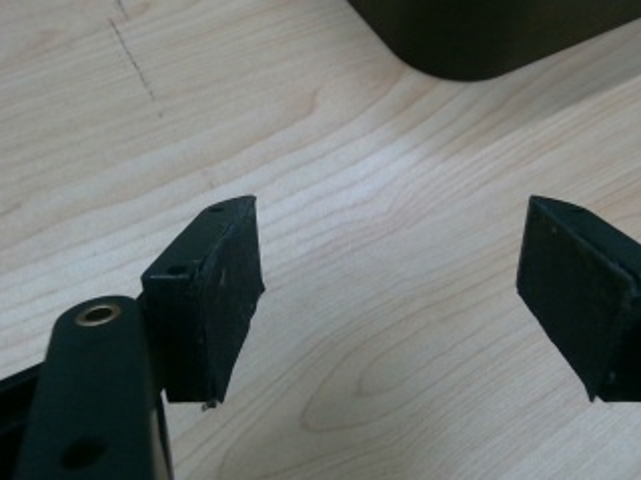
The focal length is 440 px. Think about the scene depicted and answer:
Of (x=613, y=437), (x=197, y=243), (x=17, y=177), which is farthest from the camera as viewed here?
(x=17, y=177)

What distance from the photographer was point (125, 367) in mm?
62

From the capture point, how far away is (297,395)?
14.7cm

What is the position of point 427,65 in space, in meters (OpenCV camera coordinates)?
(0.053, -0.086, 0.209)

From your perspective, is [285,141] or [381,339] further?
[285,141]

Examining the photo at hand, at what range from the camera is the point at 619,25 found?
23.2cm

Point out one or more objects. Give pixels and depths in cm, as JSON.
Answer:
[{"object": "box", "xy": [497, 33], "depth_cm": 18.5}]

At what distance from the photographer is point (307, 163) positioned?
0.620ft

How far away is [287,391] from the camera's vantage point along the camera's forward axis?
148mm

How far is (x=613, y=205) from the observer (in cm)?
18.0

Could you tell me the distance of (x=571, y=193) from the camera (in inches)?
7.21

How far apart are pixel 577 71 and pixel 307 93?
5.66 inches

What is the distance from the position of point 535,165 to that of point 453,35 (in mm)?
70

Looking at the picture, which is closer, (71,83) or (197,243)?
(197,243)

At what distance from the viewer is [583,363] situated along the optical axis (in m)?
0.079

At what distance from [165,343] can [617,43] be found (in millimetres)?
277

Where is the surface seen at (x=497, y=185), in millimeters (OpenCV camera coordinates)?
(78, -24, 185)

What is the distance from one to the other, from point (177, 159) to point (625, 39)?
250mm
